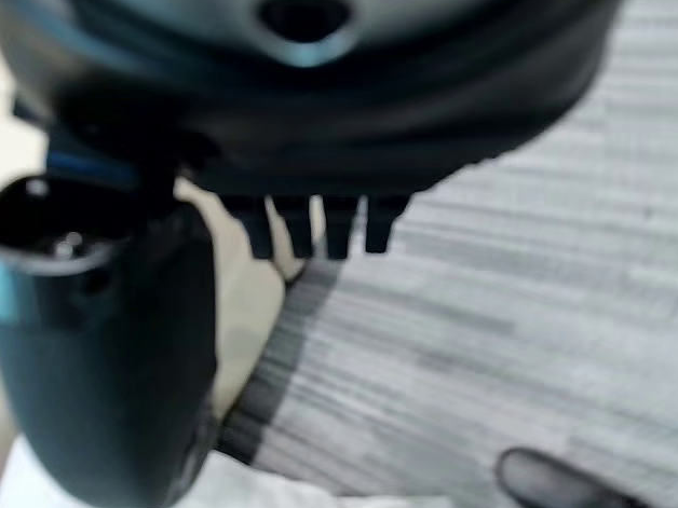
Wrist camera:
[request] Determine the distance from the spot at (232, 115) to the spot at (71, 266). (Unit: cm)
[reply] Approximately 4.1 centimetres
[request] From where this photo was taken, how far away is the spot at (658, 66) in cm?
[reply] Approximately 61.2 centimetres
[request] Tell me the distance from the viewpoint to the spot at (320, 168). (Unit: cm)
[reply] Approximately 6.9 centimetres
